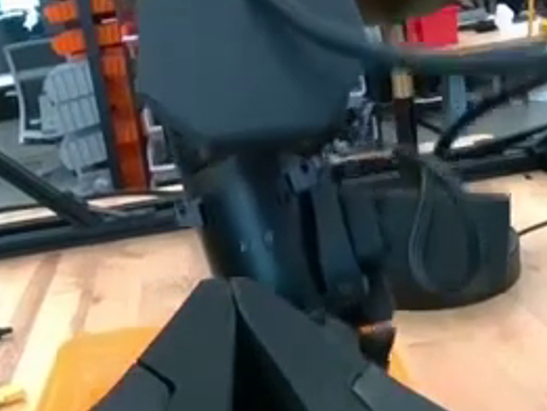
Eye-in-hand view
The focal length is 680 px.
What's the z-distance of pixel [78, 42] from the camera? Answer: roughly 249.7 cm
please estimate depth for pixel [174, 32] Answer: roughly 17.7 cm
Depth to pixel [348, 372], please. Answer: roughly 7.5 cm
